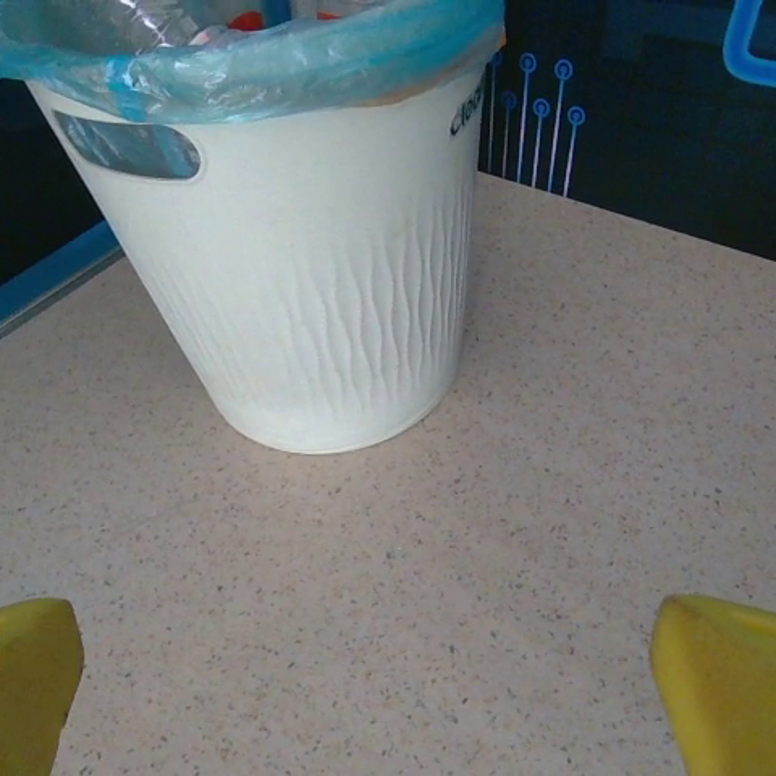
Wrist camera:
Hey, is the hand aimed at the bin located at <320, 275> to within about 4.4 cm?
A. No
B. Yes
B

how far till the fingertips are even with the bin located at <320, 275>
A. 126 cm
B. 57 cm
C. 26 cm
C

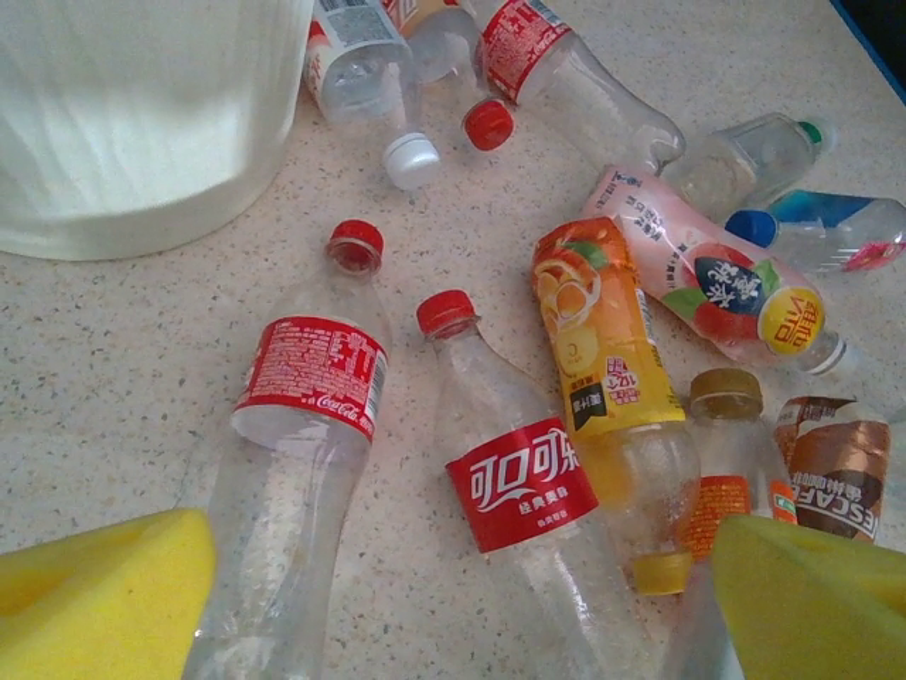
Hey, is the hand aimed at the orange juice bottle located at <602, 356> to within about 5 cm?
A. No
B. Yes
A

how far till the fingertips are even with the orange juice bottle located at <602, 356>
A. 54 cm
B. 11 cm
C. 32 cm
D. 18 cm
D

